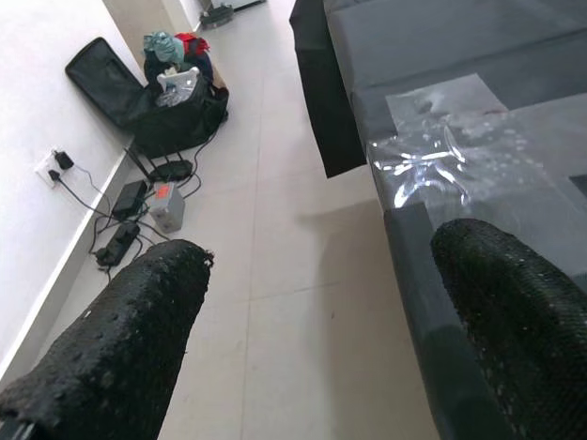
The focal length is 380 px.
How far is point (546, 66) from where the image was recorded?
0.225m

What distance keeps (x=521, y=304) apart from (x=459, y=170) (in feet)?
0.407

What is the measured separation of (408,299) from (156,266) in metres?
0.099

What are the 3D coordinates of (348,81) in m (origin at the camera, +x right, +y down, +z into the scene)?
(0.042, -0.106, 0.296)

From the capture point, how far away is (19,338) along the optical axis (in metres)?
1.164

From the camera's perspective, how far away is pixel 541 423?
0.063 metres

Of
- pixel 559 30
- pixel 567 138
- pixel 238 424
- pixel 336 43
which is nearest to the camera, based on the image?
pixel 567 138

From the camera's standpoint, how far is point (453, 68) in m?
0.256

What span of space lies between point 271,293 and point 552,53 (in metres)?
0.951

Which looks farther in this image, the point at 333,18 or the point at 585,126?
the point at 333,18

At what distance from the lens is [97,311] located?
65 millimetres

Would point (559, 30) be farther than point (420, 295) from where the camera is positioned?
Yes

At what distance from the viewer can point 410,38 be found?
30.9 cm

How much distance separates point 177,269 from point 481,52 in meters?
0.264

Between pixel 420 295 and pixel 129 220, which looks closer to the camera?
pixel 420 295

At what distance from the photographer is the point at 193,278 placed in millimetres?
91

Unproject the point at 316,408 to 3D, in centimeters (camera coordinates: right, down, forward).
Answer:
(4.7, 41.7, 84.4)

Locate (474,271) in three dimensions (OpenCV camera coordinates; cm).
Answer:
(3.8, 1.1, 8.1)

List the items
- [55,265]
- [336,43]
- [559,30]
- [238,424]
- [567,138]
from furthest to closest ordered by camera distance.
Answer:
[55,265], [238,424], [336,43], [559,30], [567,138]

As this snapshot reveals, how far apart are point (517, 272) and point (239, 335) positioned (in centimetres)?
102.5

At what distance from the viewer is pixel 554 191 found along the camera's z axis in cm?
15.4

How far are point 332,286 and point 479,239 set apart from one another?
988 millimetres

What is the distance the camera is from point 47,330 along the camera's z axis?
1.257 meters
